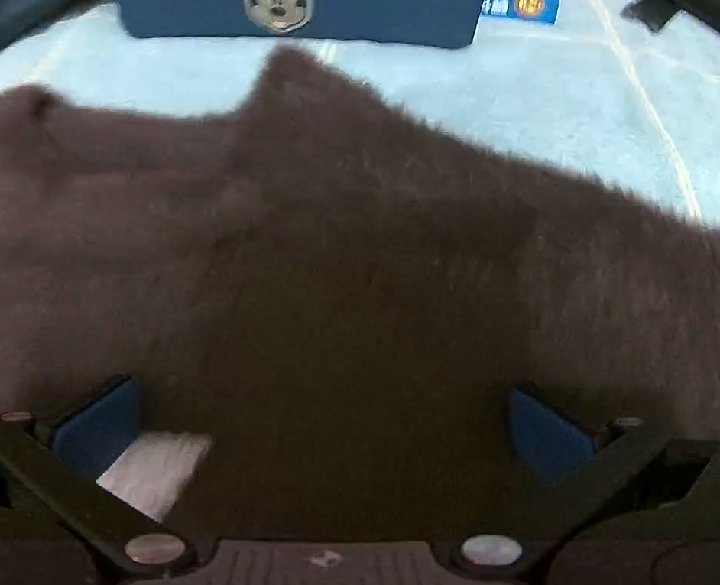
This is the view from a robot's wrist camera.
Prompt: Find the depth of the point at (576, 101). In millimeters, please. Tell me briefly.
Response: Estimated at 232 millimeters.

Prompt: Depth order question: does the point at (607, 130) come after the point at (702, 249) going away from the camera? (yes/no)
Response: yes

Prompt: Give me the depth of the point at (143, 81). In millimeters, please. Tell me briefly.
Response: Approximately 242 millimeters.

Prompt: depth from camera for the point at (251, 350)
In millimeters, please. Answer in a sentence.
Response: That's 143 millimeters.

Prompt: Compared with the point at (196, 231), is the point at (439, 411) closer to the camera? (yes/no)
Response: yes

